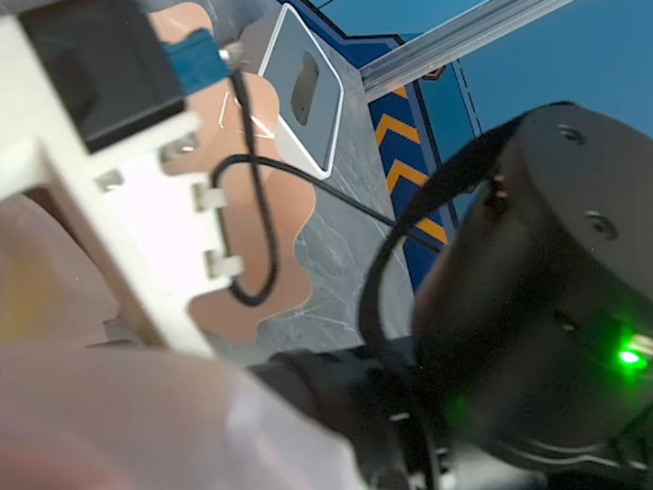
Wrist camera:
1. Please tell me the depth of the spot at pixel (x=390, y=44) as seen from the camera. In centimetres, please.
99 centimetres.
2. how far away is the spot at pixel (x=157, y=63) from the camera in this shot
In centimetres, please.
13 centimetres.
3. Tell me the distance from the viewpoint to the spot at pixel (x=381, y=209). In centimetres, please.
87 centimetres.
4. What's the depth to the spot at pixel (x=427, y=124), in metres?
1.00 metres.
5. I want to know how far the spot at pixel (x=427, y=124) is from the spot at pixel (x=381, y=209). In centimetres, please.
21 centimetres.
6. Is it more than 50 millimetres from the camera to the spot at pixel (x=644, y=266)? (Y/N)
Y.
